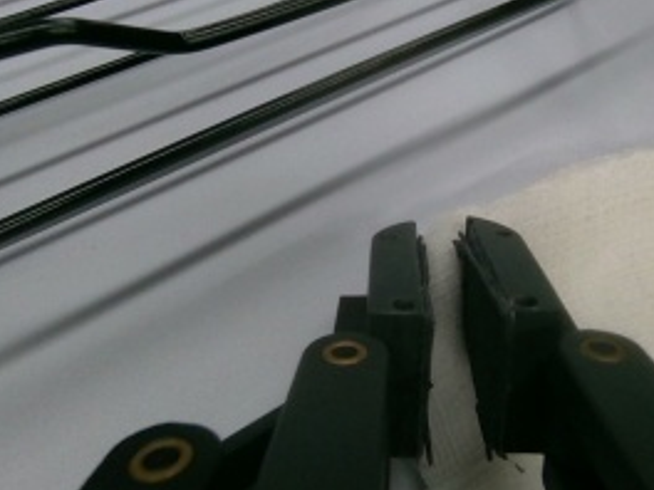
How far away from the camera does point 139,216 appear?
121 millimetres

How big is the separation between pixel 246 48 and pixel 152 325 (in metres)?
0.075

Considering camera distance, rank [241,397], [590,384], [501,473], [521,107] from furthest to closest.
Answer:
[521,107] > [241,397] > [501,473] > [590,384]

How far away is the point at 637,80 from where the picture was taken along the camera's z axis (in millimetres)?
138

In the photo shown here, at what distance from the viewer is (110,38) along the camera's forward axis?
0.073 metres

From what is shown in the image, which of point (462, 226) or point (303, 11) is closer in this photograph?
point (462, 226)

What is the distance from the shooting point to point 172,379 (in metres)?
0.106

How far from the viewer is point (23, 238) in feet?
0.390

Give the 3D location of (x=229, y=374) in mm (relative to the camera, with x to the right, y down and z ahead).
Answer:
(-18, 25, 106)

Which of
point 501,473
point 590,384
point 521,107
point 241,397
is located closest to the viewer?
point 590,384

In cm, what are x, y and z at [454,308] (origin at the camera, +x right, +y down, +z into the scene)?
(2.2, 1.1, 9.0)

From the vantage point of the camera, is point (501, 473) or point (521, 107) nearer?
point (501, 473)

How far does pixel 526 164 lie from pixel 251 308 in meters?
0.073

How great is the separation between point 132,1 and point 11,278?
0.080m

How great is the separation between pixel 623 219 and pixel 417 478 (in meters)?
0.057

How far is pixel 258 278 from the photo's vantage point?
4.51 inches

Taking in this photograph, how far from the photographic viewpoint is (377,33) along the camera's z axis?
0.144 metres

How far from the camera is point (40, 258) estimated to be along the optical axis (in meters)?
0.117

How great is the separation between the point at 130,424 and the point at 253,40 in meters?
0.097

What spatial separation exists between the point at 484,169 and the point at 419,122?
2.0 centimetres

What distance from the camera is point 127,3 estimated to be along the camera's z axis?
5.82 inches

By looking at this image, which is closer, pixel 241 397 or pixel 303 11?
pixel 241 397

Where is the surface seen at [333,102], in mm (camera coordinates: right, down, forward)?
(2, -36, 134)
